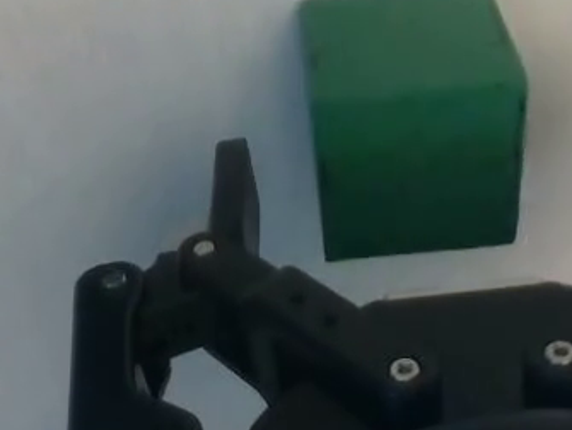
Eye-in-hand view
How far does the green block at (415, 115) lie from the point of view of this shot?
Estimated at 234 mm.
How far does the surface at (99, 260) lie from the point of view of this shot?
Estimated at 321 mm.
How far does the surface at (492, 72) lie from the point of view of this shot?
Estimated at 234 mm.
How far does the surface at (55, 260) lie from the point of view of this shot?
Estimated at 320 mm.
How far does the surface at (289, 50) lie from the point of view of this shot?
Estimated at 281 mm.
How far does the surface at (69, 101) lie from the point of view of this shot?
Estimated at 287 mm.
